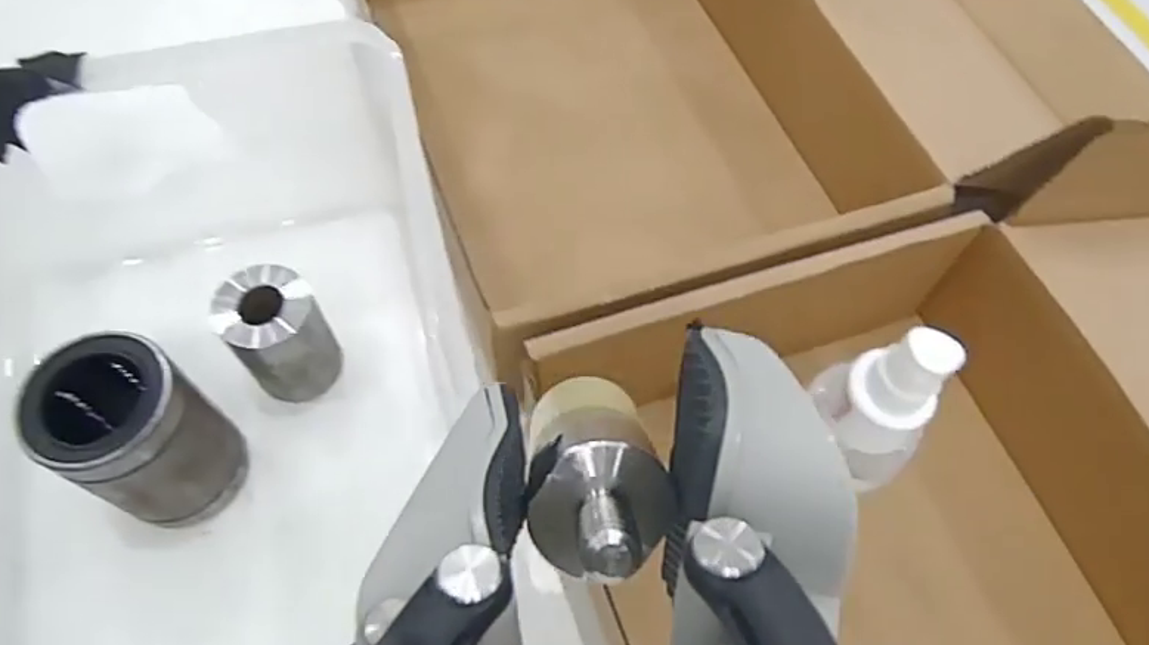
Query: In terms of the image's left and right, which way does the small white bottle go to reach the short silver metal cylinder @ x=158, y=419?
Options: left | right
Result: left
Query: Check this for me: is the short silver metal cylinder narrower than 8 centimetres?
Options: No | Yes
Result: Yes
